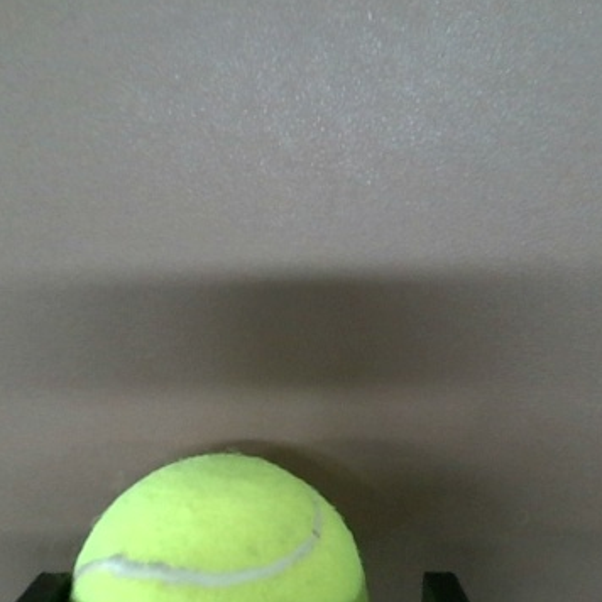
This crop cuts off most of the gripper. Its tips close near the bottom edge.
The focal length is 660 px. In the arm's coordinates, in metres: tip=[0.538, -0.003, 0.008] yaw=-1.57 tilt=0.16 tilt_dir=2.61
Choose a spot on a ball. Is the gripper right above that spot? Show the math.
Ball: pixel (220, 597)
Spot straight below the gripper: (248, 589)
Offset right in the picture ≈ 0.001 m
Offset up in the picture ≈ 0.024 m
Picture right, in the arm's axes = (cos(yaw), sin(yaw)) = (cos(-1.57), sin(-1.57)) = (0.001, -1.000)
Picture up, in the arm's axes = (-sin(yaw), cos(yaw)) = (1.000, 0.001)
Move = offset right × picture right + offset up × picture up = 0.001 × (0.001, -1.000) + 0.024 × (1.000, 0.001) = (0.024, -0.001) m
Target = tip + move = (0.538, -0.003) + (0.024, -0.001) = (0.562, -0.004) m
Distance to move = √(0.024² + (-0.001)²) = 0.024 m
Lined up (within 0.02 m)? 0.024 ≥ 0.02, so no
